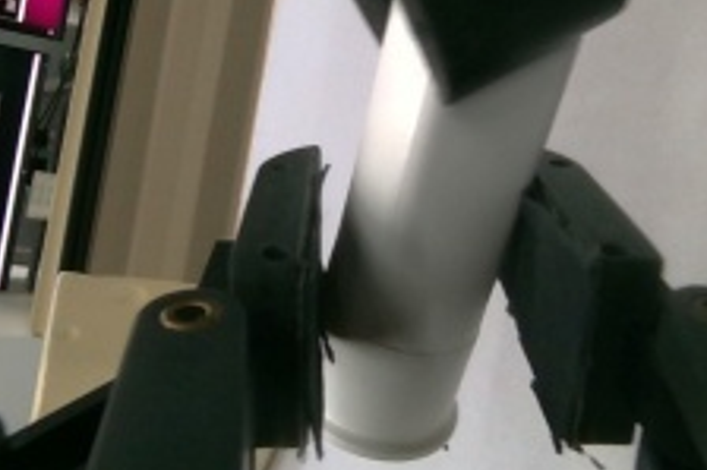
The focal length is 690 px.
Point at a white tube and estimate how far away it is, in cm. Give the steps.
Pixel: (446, 165)
Edges: (346, 217), (496, 255)
Apparent size = sqrt((496 - 346)^2 + (255 - 217)^2) = 155 px
Real size: about 2.1 cm
Distance = focal length * real size / apparent size = 690 * 2.1 / 155 = 9.3 cm
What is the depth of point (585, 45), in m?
0.18
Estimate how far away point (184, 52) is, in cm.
146.1
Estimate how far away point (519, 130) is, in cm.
8.8
